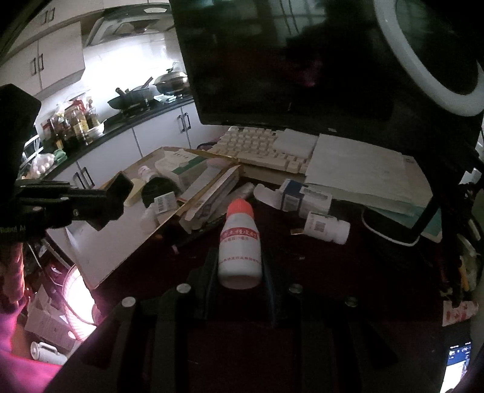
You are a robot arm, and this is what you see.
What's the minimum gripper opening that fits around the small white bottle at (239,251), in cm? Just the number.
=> 2.4
